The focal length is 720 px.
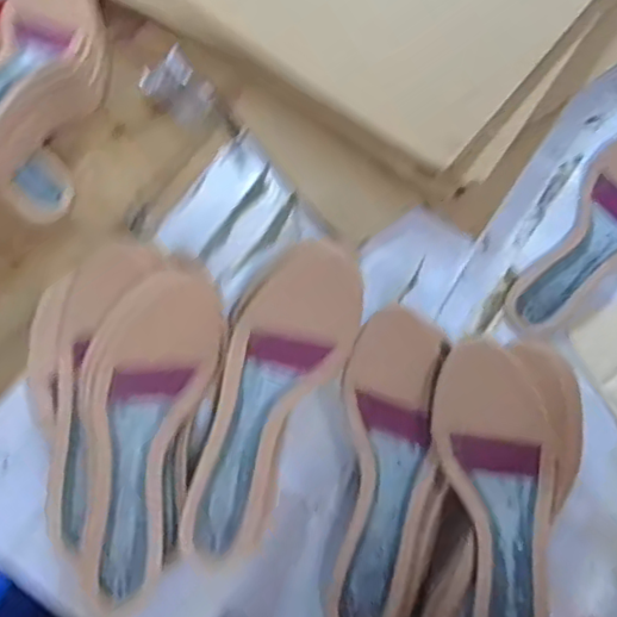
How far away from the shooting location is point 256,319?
0.566m

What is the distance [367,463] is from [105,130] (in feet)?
1.454

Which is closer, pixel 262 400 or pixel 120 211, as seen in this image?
pixel 262 400

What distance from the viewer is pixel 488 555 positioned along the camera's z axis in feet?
1.722

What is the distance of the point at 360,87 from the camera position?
2.460 ft

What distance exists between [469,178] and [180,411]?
0.324m

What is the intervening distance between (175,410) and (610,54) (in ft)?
1.826

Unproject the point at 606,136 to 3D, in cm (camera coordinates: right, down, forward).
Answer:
(31.5, -18.1, 72.1)

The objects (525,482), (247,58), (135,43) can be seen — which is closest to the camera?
(525,482)

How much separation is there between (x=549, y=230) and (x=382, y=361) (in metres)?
0.243

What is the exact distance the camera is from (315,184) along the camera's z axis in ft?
2.280

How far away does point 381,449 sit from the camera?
57.9 cm

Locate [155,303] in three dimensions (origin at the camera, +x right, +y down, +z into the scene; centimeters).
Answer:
(-12.0, -0.6, 58.5)

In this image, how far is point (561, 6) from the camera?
2.162 feet

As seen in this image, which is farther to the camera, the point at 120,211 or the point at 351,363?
the point at 120,211

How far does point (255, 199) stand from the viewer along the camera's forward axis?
0.722 metres

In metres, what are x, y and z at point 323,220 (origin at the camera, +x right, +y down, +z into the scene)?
(0.015, -0.087, 0.703)

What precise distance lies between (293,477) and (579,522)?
0.237m

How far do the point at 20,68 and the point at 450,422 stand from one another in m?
0.500

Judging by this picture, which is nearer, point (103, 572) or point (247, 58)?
point (103, 572)

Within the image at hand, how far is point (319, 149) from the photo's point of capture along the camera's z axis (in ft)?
2.263

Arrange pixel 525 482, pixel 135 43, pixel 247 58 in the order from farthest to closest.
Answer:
1. pixel 135 43
2. pixel 247 58
3. pixel 525 482

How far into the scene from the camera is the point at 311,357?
22.41 inches
